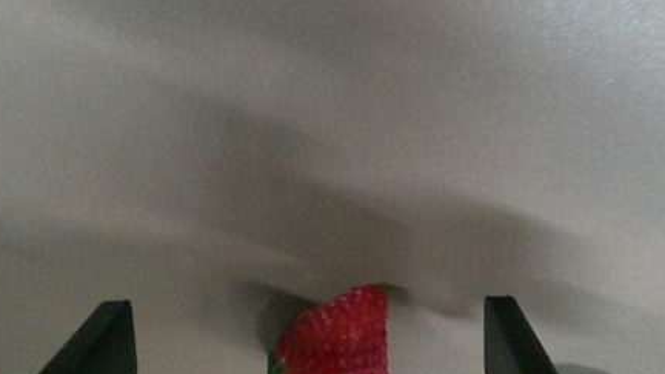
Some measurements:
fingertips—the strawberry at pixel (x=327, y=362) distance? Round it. 2 centimeters
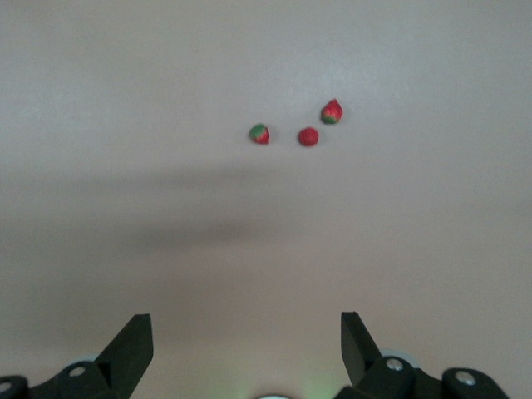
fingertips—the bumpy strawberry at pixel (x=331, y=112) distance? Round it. 41 centimeters
